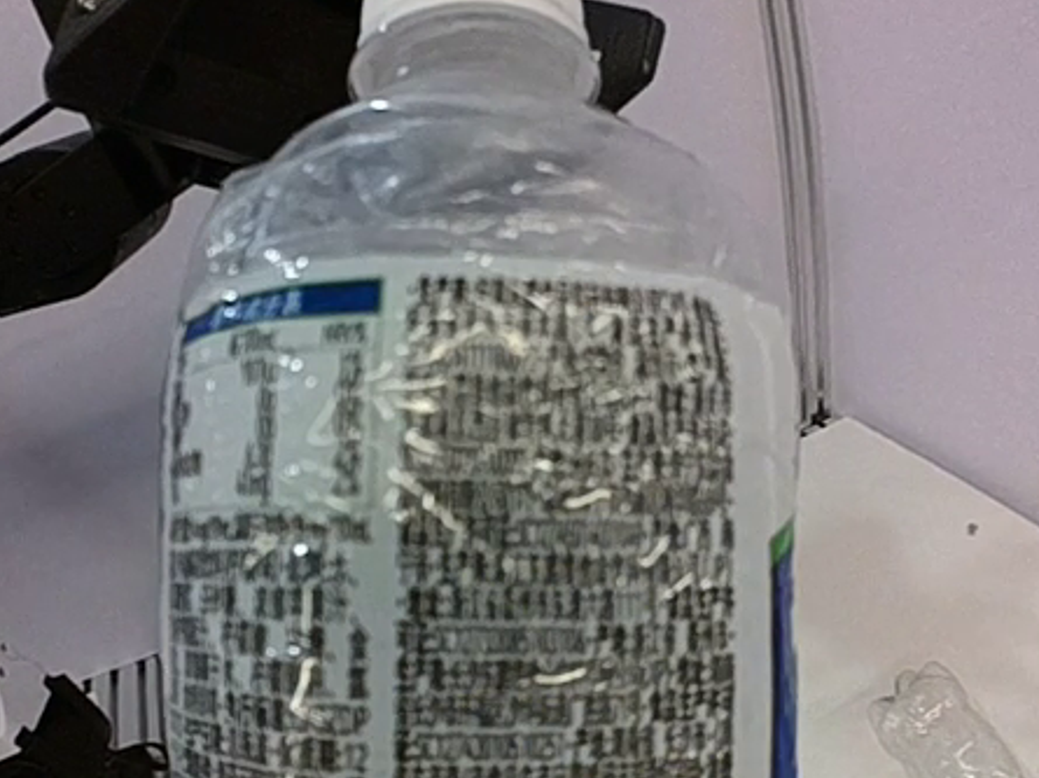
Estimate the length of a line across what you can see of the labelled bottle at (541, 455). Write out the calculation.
Actual size ~ 5.3 cm
Opposite edges: (166, 455), (795, 455)
Size in the image = 795 - 166 = 629 px
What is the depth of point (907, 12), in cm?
52.0
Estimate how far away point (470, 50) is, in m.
0.087
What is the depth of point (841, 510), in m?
0.653
